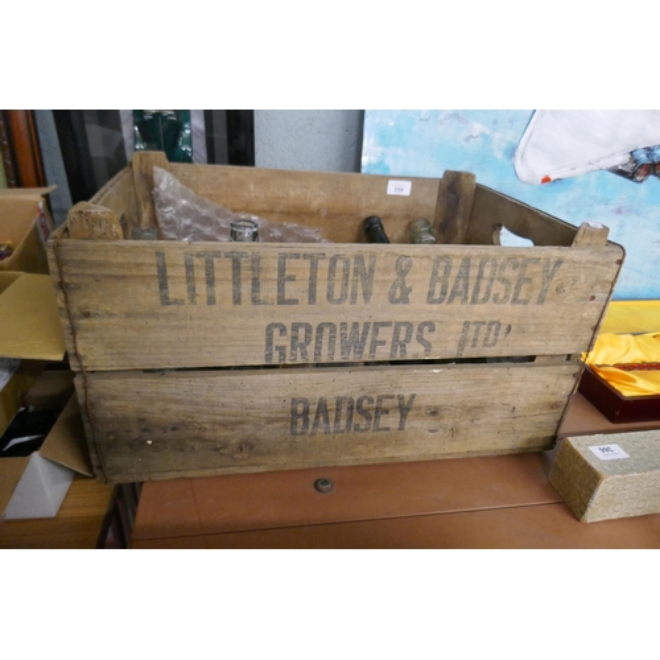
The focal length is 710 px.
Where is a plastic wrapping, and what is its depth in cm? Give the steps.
Position in the image: (213, 217)
Edges: (153, 202), (328, 242)
Size in pixels = √((328 - 153)² + (242 - 202)²) = 180 px
Real size ≈ 24.1 cm
Distance = focal length × real size / size in pixels = 710 × 24.1 / 180 = 95.1 cm
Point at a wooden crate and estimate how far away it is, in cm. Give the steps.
Position in the image: (326, 326)
Edges: (69, 342), (603, 310)
Size in pixels = √((603 - 69)² + (342 - 310)²) = 535 px
Real size ≈ 54.4 cm
Distance = focal length × real size / size in pixels = 710 × 54.4 / 535 = 72.2 cm
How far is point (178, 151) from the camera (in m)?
1.140
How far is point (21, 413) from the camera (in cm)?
81.6
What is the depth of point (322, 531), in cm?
70.5
